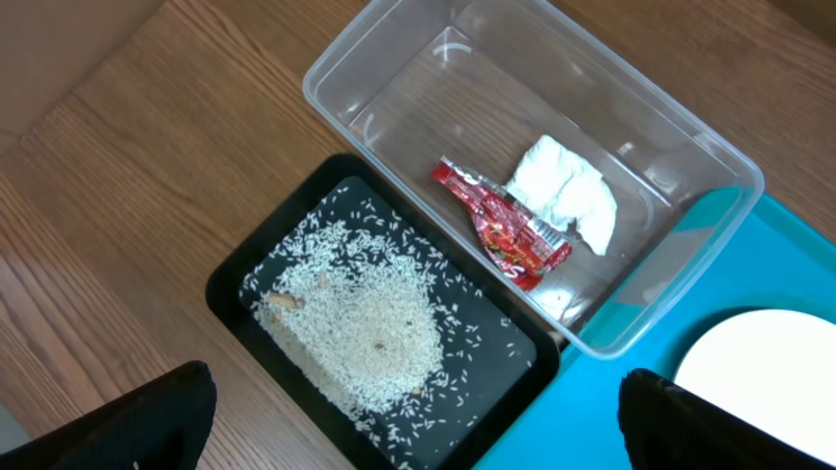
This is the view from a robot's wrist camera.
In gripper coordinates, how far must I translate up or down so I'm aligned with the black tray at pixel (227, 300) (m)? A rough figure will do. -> In gripper coordinates, the vertical correction needed to align with the black tray at pixel (227, 300) is 0.16 meters down.
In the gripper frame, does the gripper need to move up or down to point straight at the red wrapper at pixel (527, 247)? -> In the gripper's own frame, the vertical direction toward the red wrapper at pixel (527, 247) is down.
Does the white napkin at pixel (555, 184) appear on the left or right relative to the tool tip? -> For the white napkin, it's right.
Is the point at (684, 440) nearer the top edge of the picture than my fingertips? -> No.
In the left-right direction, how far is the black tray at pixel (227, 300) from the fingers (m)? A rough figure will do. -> Something like 0.18 meters to the left.
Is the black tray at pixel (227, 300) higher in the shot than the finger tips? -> Yes.
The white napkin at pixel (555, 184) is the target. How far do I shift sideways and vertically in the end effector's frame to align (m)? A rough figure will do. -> It's 0.12 meters to the right and 0.05 meters down.
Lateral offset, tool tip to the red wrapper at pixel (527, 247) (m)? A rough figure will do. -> 0.09 meters to the right, more or less.
